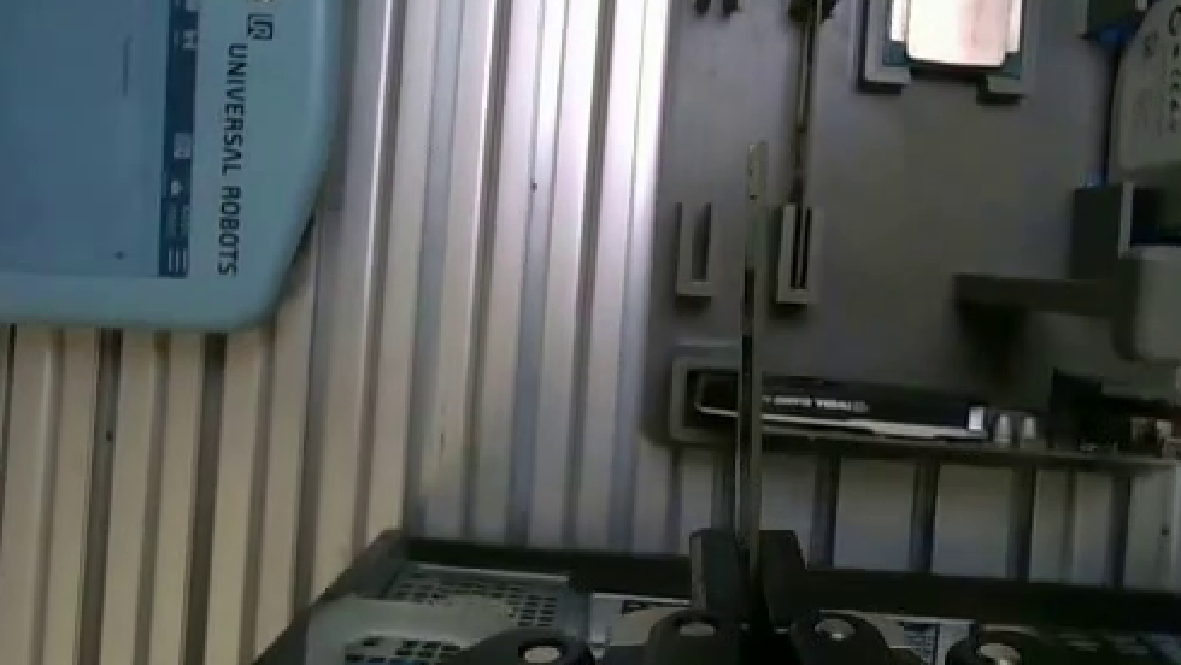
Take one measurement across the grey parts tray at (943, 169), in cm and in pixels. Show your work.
True span ≈ 15.9 cm
Edges: (662, 159), (1073, 188)
Span in pixels = √((1073 − 662)² + (188 − 159)²) = 412 px
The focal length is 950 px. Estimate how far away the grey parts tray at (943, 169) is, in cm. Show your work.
Distance = focal length × true span ÷ span in pixels = 950 × 15.9 ÷ 412 = 36.7 cm
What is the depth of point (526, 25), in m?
0.369
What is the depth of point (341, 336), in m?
0.363
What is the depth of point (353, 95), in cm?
36.5
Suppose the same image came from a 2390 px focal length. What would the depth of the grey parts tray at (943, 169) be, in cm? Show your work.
Distance = focal length × true span ÷ span in pixels = 2390 × 15.9 ÷ 412 = 92.2 cm
